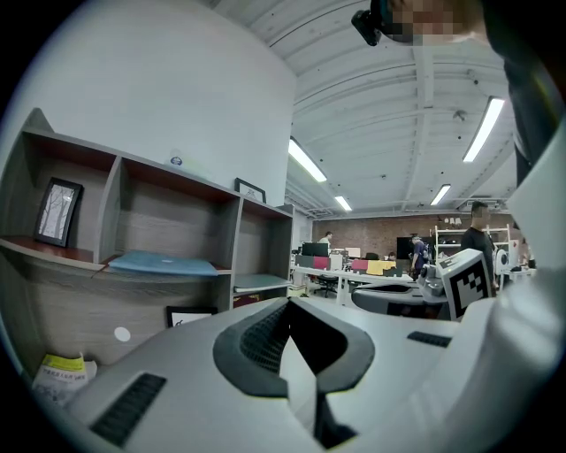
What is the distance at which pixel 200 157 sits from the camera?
14.79 inches

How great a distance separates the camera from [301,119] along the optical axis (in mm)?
1581

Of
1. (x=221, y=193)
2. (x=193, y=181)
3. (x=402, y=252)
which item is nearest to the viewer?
(x=193, y=181)

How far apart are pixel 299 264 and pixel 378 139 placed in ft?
8.951

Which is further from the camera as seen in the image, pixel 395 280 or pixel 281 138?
pixel 395 280

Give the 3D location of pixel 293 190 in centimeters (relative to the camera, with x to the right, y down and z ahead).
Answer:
(21.5, -109.7, 365.6)

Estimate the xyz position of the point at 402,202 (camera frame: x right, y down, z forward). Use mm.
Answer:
(3570, -842, 3262)

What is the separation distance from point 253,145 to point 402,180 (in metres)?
3.579

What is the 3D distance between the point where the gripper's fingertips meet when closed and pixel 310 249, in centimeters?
273.4

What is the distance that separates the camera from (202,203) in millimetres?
394

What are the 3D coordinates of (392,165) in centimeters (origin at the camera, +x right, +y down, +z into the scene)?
(214.4, -128.7, 211.6)

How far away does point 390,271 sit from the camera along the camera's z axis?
175.3 centimetres

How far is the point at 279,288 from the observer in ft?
1.775

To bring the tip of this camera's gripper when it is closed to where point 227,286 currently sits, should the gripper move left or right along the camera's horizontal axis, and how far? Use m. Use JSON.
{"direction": "left", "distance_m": 0.168}

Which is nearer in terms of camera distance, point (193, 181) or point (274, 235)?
point (193, 181)

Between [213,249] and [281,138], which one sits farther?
[281,138]

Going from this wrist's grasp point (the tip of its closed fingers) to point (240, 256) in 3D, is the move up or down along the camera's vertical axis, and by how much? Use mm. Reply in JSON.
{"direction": "down", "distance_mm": 50}

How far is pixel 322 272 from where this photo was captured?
2.374 meters

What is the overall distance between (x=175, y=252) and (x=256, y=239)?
0.313m

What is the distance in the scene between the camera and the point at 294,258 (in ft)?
9.789

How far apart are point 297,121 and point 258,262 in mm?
2017

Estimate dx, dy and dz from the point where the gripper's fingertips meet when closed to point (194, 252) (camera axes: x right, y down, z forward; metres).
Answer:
(-0.294, 0.018, 0.258)

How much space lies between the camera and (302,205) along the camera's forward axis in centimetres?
475.8

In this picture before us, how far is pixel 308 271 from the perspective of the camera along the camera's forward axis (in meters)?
2.582

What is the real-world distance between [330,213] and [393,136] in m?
3.757

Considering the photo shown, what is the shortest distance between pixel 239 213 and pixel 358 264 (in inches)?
90.96

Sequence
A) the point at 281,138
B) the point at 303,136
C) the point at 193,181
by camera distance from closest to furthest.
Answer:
the point at 193,181 → the point at 281,138 → the point at 303,136
